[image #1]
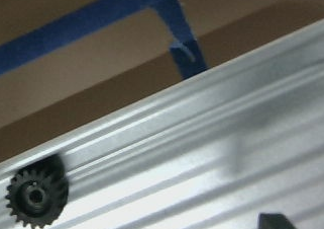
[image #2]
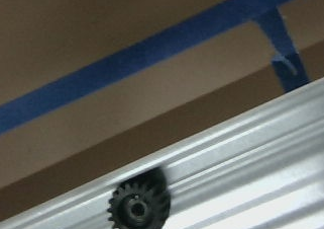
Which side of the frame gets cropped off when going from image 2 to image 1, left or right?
left
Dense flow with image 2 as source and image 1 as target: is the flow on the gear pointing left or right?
left
